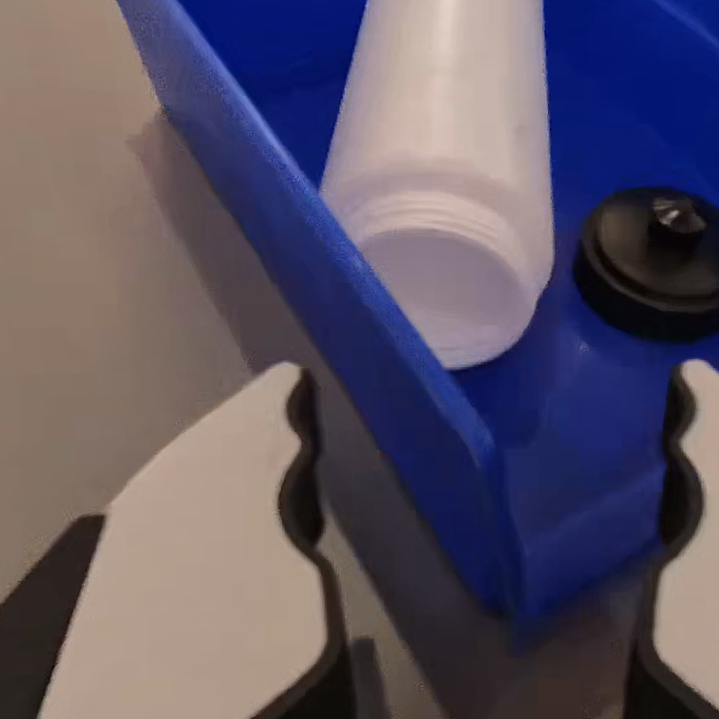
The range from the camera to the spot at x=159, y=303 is 268 mm.
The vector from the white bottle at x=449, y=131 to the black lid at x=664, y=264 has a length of 93 mm.
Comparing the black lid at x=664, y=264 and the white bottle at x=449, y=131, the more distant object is the black lid.
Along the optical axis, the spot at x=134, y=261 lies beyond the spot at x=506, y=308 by 72 mm.
